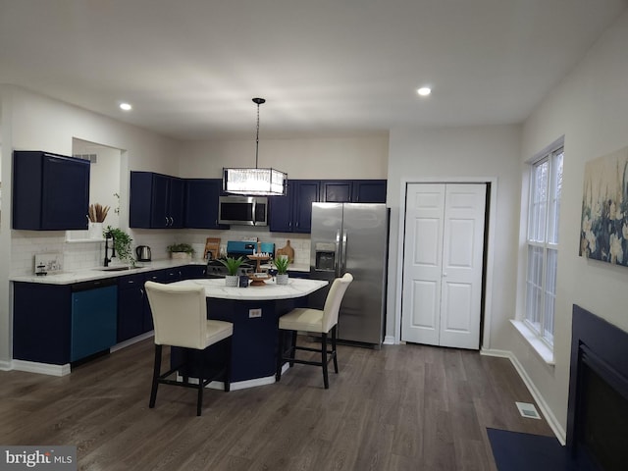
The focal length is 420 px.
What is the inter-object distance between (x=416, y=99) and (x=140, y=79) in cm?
248

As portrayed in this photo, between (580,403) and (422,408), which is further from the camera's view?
(422,408)

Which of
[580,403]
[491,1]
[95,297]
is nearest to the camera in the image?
[491,1]

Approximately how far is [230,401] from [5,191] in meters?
2.85

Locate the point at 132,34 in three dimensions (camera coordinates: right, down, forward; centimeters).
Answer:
(-119, -132, 276)

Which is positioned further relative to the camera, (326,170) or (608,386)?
(326,170)

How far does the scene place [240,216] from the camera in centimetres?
602

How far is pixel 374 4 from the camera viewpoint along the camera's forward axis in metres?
2.29

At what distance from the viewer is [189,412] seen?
3188mm

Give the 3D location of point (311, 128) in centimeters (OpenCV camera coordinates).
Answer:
(-3, -136, 530)

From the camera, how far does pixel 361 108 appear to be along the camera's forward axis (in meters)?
4.30

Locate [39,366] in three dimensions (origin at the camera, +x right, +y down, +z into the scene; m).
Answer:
(-2.54, 1.22, 3.90)

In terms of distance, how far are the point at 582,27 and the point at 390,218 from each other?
9.80ft

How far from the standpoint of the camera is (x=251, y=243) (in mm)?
6105

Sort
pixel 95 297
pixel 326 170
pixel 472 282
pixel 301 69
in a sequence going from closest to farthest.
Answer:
pixel 301 69
pixel 95 297
pixel 472 282
pixel 326 170

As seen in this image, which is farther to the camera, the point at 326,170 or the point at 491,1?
the point at 326,170

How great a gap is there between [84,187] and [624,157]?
14.9 ft

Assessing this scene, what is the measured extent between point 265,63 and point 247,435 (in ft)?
8.86

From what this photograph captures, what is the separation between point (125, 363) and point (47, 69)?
2.78 m

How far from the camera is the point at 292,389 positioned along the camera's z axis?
370cm

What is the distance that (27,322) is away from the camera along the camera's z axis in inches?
155

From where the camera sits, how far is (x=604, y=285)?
7.82ft

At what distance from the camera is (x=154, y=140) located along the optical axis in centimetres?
590
